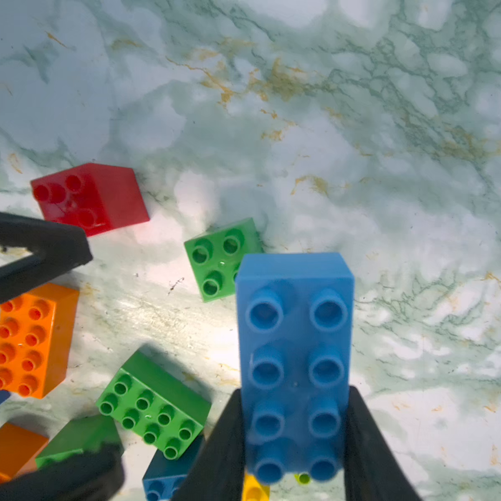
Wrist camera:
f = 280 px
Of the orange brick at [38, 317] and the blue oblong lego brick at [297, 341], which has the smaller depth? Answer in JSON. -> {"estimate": "blue oblong lego brick"}
